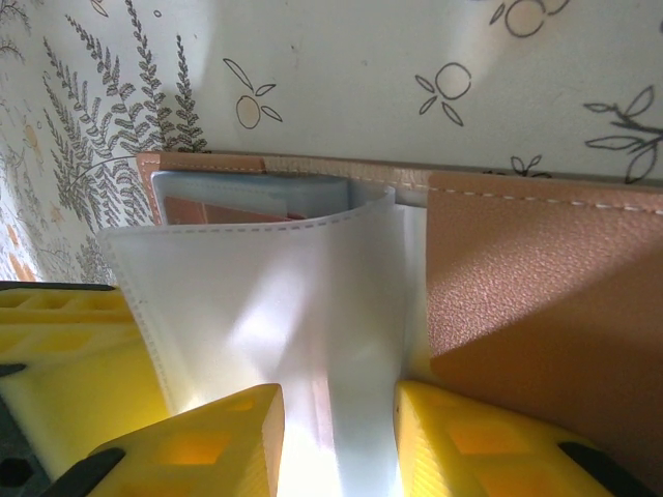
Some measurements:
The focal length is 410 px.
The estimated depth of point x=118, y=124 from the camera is 14 centimeters.
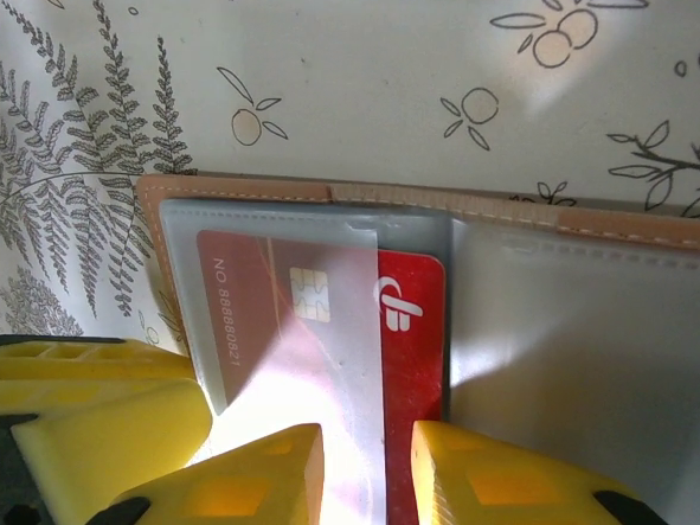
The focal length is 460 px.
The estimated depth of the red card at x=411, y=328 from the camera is 9 centimeters.
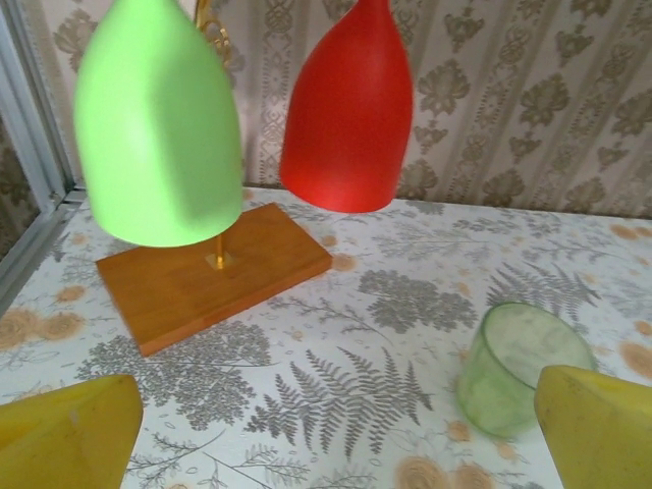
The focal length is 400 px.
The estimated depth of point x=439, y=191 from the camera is 60 centimeters.
